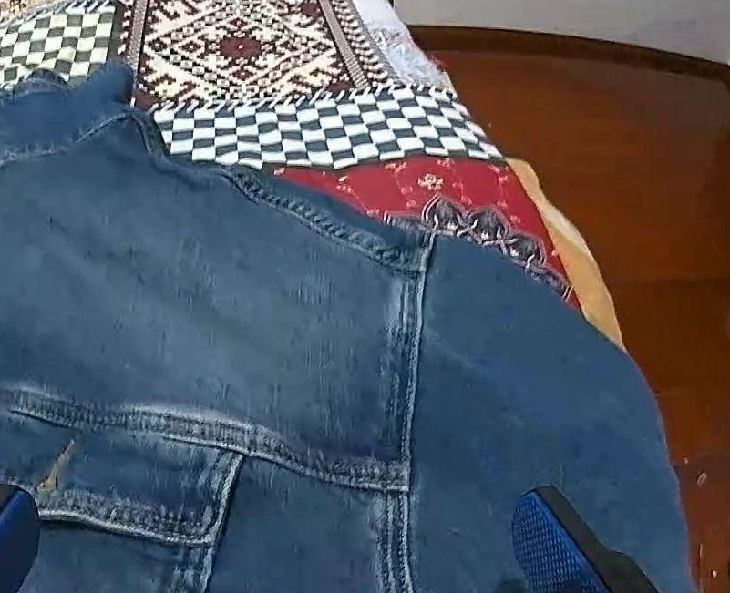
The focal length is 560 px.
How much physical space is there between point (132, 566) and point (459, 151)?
0.30 m

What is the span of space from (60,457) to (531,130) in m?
1.33

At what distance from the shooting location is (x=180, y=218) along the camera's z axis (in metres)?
0.27

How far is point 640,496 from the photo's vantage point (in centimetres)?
22.5

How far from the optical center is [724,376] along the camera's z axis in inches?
36.81

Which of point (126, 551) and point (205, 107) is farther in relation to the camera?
point (205, 107)

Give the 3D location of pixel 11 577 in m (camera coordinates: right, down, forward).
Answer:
(-0.061, 0.050, 0.075)

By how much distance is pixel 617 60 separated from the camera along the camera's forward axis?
5.221 feet

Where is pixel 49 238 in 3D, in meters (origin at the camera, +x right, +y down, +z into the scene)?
(-0.157, -0.032, 0.251)

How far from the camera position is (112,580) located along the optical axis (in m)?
0.16

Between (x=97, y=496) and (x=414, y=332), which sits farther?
(x=414, y=332)

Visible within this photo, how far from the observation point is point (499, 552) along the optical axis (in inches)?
7.25

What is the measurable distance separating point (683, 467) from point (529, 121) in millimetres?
887

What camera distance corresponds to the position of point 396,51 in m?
0.47

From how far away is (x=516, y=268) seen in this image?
0.27 m

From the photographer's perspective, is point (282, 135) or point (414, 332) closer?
point (414, 332)

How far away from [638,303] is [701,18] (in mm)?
1223

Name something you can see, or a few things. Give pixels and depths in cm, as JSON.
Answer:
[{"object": "blue denim jacket", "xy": [196, 325], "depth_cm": 23.1}, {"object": "patchwork bedspread", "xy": [234, 25], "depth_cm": 46.3}]
